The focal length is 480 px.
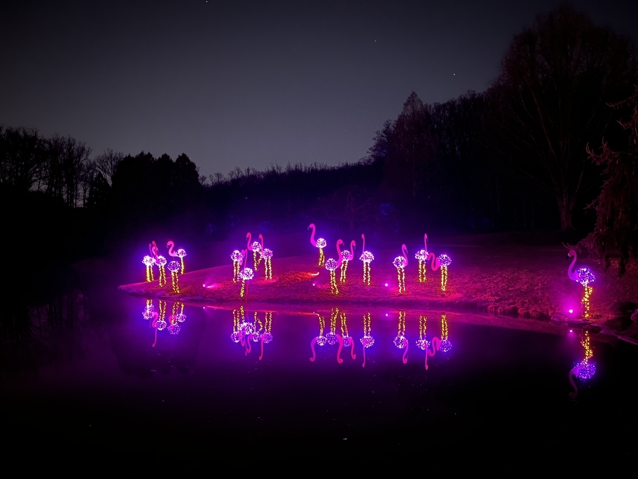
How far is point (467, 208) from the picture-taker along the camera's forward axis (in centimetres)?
3263

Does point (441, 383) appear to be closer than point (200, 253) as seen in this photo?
Yes

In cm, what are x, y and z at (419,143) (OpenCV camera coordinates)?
(533, -507, 2574)

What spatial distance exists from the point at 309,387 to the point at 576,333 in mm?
6605

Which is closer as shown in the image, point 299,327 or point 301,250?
point 299,327

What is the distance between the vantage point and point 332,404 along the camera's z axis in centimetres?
632

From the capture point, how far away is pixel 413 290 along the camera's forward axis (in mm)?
15381

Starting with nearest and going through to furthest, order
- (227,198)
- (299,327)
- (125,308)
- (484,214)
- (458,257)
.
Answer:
(299,327)
(125,308)
(458,257)
(484,214)
(227,198)

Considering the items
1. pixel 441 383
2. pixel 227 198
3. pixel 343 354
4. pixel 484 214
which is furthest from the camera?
pixel 227 198

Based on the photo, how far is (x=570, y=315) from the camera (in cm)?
1184

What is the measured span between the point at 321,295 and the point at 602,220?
8192 mm

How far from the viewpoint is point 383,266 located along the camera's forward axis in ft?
58.6

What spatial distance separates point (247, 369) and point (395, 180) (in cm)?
2004

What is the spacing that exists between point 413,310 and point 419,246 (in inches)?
317

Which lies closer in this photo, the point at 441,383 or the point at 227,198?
the point at 441,383

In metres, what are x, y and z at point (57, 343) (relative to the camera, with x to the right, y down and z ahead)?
(-5.52, 2.18, 10.16)

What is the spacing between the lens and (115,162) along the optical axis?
154 ft

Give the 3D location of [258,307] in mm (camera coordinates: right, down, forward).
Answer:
(-1864, 2068, 14782)

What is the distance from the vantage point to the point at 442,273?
1577 centimetres

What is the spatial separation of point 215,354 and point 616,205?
28.3 feet

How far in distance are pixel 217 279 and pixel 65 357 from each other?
30.9 ft

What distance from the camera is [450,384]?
703 cm

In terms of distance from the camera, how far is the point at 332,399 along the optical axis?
651cm
